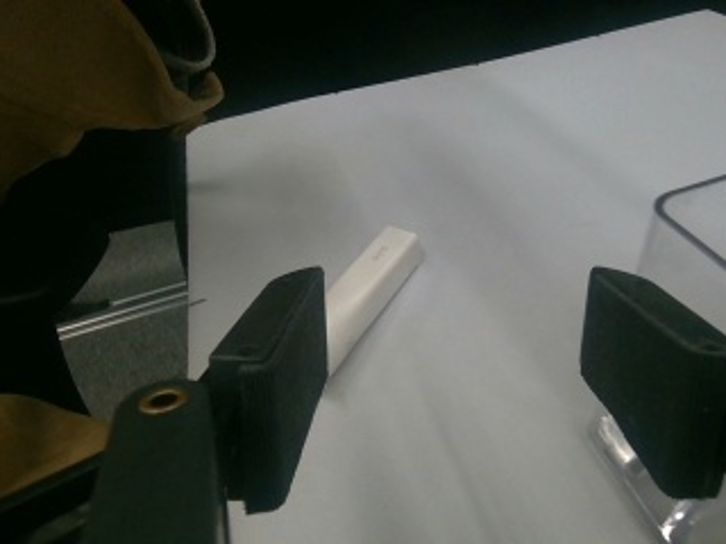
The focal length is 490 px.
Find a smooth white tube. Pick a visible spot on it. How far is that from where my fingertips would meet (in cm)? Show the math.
Where the fingertips would meet: at (442, 300), depth ≈ 11.2 cm
Smooth white tube: at (368, 284), depth ≈ 21.8 cm
Forward = object depth - fingertip depth = 21.8 - 11.2 = 10.6 cm
Right of the fingertips ≈ -2.4 cm
Down from the fingertips ≈ -0.1 cm
Total distance = √(forward² + right² + down²) = √(10.6² + (-2.4)² + (-0.1)²) = 10.9 cm
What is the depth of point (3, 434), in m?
0.22
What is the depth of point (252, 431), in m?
0.07
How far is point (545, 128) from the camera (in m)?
0.34
